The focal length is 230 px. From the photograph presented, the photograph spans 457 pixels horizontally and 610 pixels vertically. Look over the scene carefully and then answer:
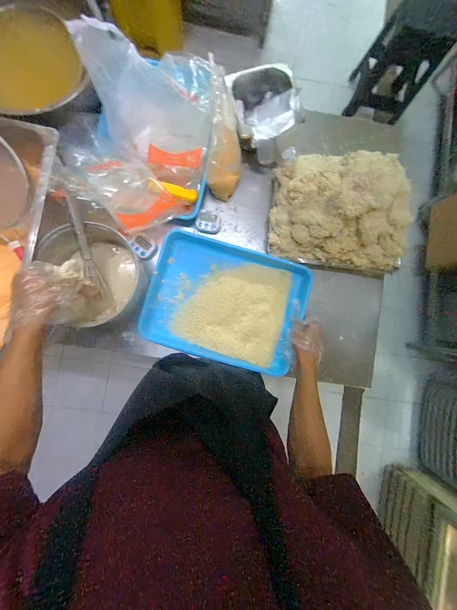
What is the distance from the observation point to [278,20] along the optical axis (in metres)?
1.599

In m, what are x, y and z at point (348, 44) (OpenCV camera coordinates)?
(0.781, -1.692, 1.471)

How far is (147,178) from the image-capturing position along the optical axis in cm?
59.6

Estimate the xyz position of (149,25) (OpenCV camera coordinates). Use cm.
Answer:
(-50.3, -178.8, 144.9)

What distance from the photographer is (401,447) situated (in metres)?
1.405

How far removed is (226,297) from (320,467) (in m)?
1.433

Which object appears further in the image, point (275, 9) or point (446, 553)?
point (275, 9)

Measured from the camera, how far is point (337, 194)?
0.508 metres

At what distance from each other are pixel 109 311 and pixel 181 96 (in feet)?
1.892

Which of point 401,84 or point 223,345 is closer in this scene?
point 223,345

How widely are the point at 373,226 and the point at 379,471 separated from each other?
1623 millimetres

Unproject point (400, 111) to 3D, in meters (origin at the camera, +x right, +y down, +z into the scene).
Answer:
(1.165, -1.304, 1.529)

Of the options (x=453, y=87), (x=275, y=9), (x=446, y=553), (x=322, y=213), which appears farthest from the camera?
(x=275, y=9)

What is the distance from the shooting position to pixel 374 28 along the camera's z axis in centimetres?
136.4

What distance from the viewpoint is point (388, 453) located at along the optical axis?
142.0 cm

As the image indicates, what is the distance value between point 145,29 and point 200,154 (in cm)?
171.2

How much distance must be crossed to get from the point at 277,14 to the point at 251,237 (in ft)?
6.762

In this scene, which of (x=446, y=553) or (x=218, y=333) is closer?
(x=218, y=333)

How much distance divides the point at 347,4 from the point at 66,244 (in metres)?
2.189

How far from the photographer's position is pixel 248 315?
2.071 feet

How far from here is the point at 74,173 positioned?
0.519 metres

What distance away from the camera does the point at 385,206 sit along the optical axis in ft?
1.702

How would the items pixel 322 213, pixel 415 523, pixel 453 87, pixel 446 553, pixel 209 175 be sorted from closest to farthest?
pixel 322 213, pixel 209 175, pixel 446 553, pixel 415 523, pixel 453 87
